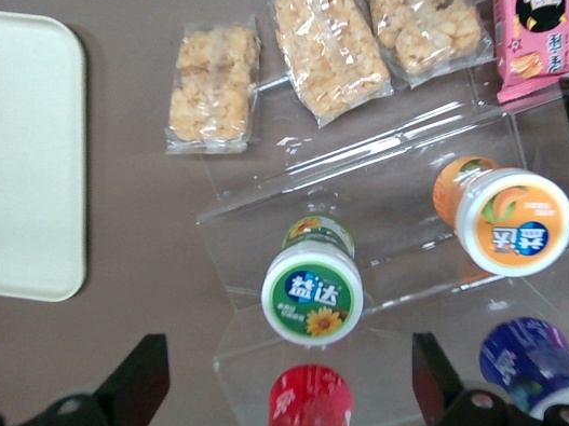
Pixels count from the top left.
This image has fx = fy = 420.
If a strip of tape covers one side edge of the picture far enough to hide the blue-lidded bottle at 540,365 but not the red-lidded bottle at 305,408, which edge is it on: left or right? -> right
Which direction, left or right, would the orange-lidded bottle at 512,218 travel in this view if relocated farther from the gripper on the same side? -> right
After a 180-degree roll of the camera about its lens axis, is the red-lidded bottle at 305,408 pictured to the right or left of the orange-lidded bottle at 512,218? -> right
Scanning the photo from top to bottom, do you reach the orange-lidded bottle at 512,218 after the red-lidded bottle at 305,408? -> no
